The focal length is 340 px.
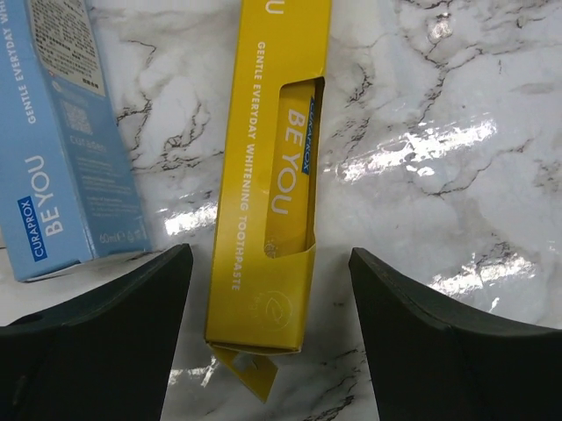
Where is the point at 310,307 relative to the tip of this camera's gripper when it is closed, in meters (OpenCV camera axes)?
(0.018, 0.022, 0.003)

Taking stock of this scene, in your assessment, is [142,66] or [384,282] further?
[142,66]

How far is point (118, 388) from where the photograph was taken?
0.088 m

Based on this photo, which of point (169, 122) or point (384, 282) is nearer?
point (384, 282)

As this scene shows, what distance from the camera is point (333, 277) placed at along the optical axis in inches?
6.02

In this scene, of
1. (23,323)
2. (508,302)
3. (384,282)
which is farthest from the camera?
(508,302)

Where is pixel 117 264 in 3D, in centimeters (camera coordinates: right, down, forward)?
(-7.5, 2.2, 15.4)

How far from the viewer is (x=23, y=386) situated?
5.8 centimetres

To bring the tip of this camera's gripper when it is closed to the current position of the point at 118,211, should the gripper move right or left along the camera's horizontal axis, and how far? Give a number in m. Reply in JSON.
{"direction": "left", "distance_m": 0.058}

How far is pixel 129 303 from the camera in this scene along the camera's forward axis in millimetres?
94

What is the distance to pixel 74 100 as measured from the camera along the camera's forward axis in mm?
132

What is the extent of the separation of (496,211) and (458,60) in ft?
0.241

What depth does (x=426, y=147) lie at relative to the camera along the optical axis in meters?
0.157

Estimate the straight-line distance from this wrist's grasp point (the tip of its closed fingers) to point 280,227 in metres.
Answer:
0.026

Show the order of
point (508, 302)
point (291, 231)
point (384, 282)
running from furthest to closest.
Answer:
point (508, 302) > point (291, 231) > point (384, 282)

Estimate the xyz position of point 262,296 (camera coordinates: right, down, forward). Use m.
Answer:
(-0.007, 0.027, 0.113)

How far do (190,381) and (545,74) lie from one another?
21.5 centimetres

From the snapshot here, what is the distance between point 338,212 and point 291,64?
0.217ft

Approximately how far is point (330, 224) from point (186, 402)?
100 millimetres

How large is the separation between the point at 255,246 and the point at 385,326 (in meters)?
0.047

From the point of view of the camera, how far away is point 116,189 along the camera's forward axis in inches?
5.40

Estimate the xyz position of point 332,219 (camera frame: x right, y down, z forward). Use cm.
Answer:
(2.2, 0.2, 15.5)

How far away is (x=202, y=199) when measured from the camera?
156 millimetres

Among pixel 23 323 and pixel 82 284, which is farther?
pixel 82 284

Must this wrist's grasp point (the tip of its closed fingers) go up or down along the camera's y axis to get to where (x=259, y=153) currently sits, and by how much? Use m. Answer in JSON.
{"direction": "up", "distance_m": 0.040}

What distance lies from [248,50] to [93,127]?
70 mm

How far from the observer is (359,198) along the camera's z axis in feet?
0.511
